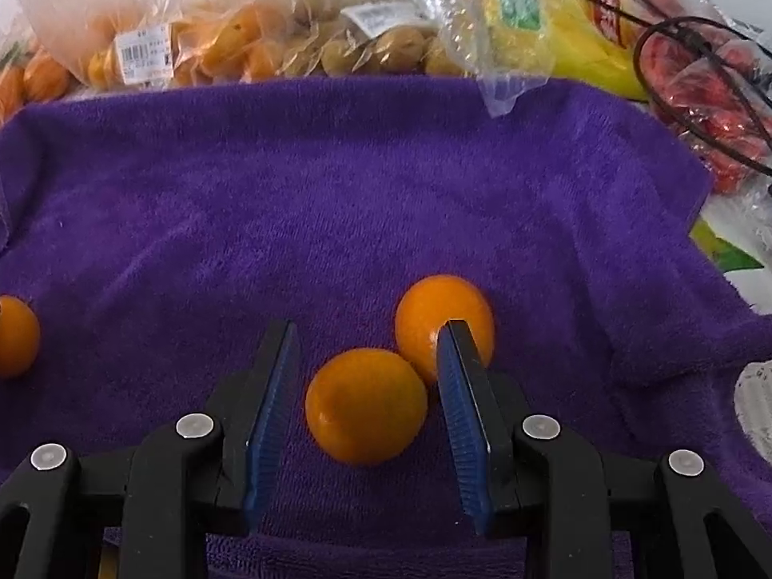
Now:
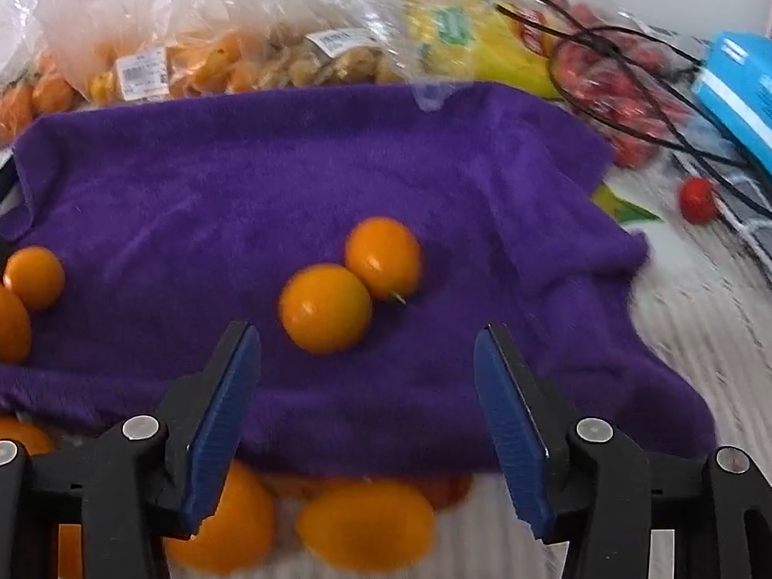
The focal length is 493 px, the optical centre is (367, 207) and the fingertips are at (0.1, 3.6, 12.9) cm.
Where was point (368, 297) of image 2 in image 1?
[422, 390]
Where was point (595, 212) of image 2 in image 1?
[714, 274]
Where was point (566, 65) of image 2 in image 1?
[650, 61]
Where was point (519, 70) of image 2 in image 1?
[596, 64]
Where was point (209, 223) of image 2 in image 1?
[215, 254]
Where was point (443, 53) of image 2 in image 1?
[510, 39]
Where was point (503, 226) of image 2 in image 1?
[593, 278]
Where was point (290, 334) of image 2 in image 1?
[315, 436]
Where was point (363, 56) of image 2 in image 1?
[411, 37]
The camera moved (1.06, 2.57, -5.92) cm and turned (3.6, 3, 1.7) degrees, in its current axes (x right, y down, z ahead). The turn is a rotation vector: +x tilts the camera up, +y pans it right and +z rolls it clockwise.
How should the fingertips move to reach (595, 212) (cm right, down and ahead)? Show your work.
Match in image 1: (714, 274)
Lens distortion: too large to triangulate
Depth by eye ~ 19.9 cm
Right of the camera ~ 10.0 cm
Down from the camera ~ 0.2 cm
Offset = (right, down, depth) - fingertips = (10.0, 0.2, 19.9) - (0.1, 3.6, 12.9) = (9.9, -3.4, 7.0) cm
Is that point where the fingertips would close? no
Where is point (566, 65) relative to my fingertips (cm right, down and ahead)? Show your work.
Match in image 1: (650, 61)
Lens distortion: too large to triangulate
Depth by eye ~ 31.5 cm
Right of the camera ~ 13.9 cm
Down from the camera ~ -10.0 cm
Offset = (right, down, depth) - fingertips = (13.9, -10.0, 31.5) - (0.1, 3.6, 12.9) = (13.8, -13.6, 18.6) cm
Is that point where the fingertips would close? no
